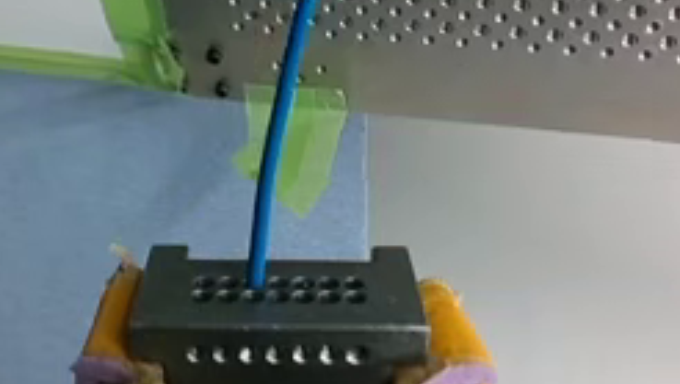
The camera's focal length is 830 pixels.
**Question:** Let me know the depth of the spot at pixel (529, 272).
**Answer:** roughly 89.4 centimeters

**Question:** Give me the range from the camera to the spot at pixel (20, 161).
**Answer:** roughly 70.0 centimeters

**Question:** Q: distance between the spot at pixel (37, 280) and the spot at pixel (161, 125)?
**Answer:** roughly 21.8 centimeters

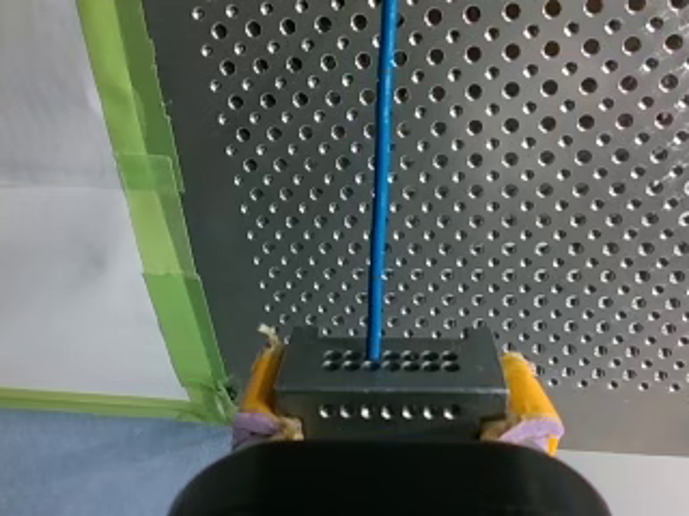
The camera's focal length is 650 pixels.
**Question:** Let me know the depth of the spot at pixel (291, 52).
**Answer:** roughly 36.9 centimeters

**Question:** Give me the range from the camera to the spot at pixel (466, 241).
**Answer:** roughly 40.7 centimeters

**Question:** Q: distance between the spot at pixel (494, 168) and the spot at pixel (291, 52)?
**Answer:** roughly 13.3 centimeters

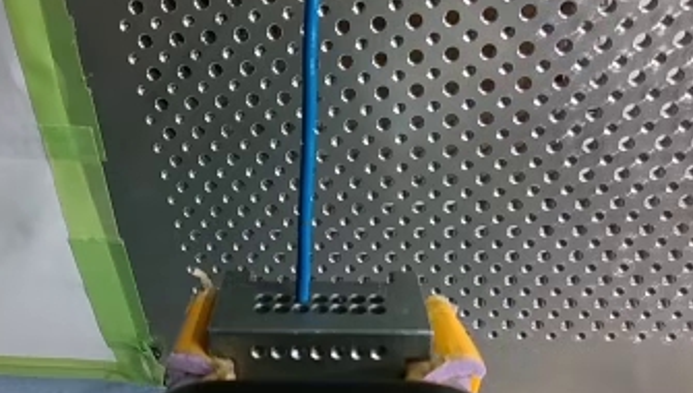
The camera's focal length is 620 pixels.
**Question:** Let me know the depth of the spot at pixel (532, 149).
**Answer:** roughly 38.5 centimeters

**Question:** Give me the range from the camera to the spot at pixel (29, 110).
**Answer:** roughly 40.8 centimeters

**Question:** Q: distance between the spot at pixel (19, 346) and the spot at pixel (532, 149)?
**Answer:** roughly 45.4 centimeters

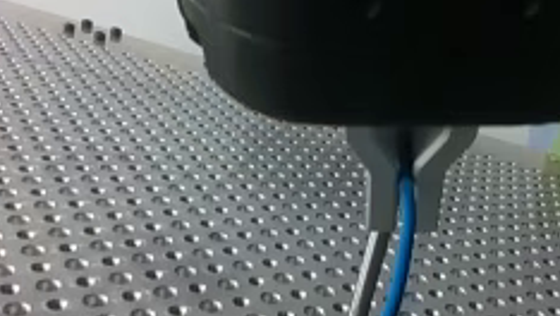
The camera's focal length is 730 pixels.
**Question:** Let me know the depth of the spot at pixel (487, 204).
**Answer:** roughly 47.9 centimeters

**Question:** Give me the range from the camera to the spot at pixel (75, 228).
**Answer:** roughly 34.4 centimeters

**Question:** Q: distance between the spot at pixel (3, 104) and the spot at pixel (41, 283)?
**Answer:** roughly 21.0 centimeters

